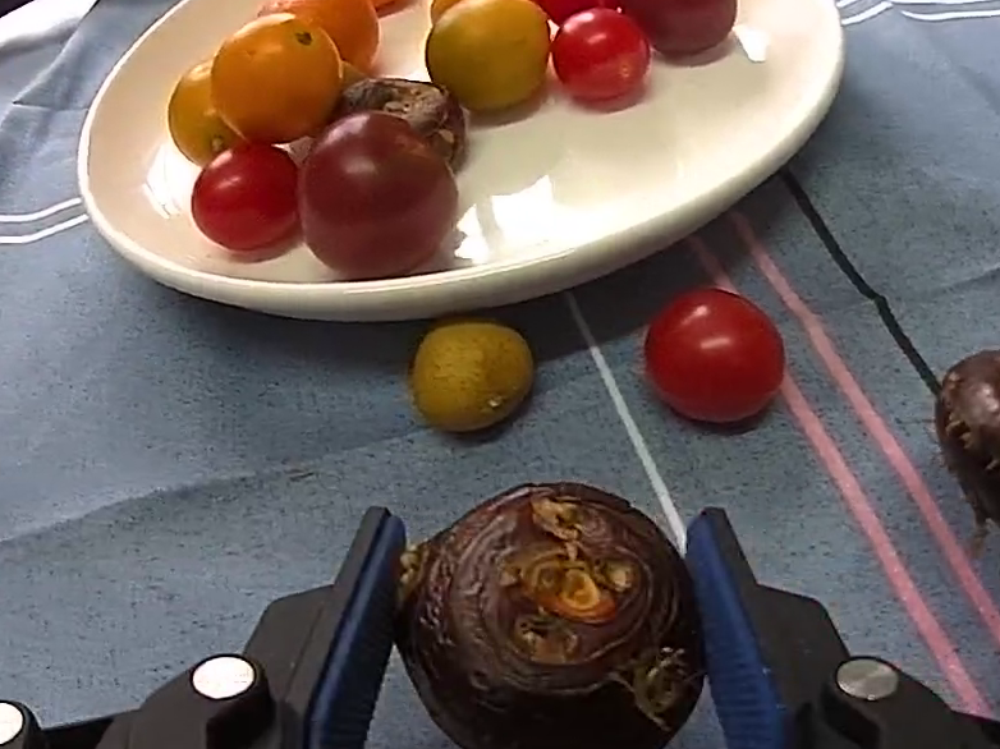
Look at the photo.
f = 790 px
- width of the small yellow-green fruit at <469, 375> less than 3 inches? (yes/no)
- Yes.
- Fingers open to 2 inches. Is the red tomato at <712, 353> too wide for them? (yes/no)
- No.
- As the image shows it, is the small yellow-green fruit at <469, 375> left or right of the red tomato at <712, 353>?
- Left.
